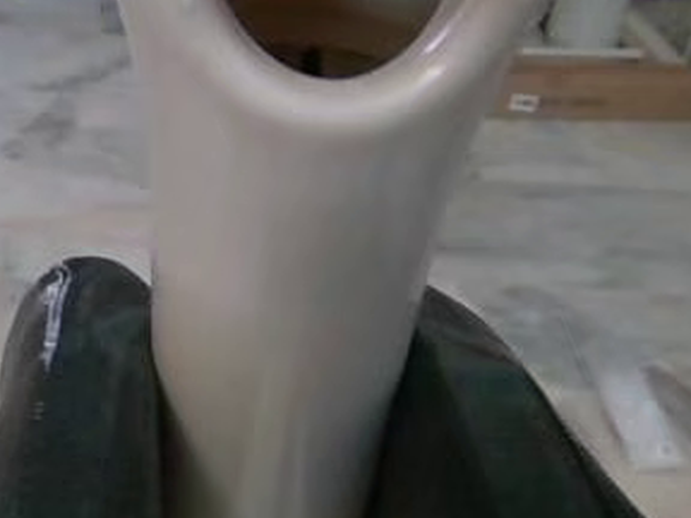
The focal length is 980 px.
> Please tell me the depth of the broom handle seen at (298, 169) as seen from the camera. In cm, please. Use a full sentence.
In this image, the depth of the broom handle seen at (298, 169) is roughly 6.2 cm.
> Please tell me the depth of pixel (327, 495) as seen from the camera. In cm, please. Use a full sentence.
In this image, the depth of pixel (327, 495) is roughly 8.4 cm.
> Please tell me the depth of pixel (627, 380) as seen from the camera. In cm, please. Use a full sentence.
In this image, the depth of pixel (627, 380) is roughly 126.1 cm.
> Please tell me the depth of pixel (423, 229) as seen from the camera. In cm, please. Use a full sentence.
In this image, the depth of pixel (423, 229) is roughly 7.1 cm.
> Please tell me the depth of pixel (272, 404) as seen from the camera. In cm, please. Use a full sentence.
In this image, the depth of pixel (272, 404) is roughly 7.5 cm.
